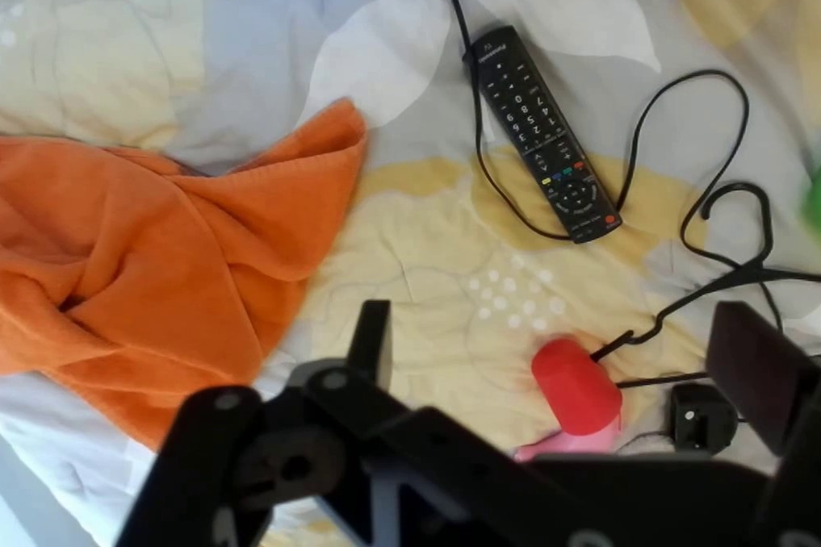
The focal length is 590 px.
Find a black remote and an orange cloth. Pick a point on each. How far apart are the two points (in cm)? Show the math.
Black remote: at (513, 85), depth ≈ 50.0 cm
Orange cloth: at (115, 271), depth ≈ 51.4 cm
Gap across the image ≈ 37.8 cm
Depth gap = 51.4 - 50.0 = 1.4 cm
Straight-line distance = √(gap across the image² + depth gap²) = √(37.8² + 1.4²) = 37.8 cm
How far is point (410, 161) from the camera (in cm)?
55.5
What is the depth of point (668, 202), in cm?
54.9
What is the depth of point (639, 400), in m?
0.67
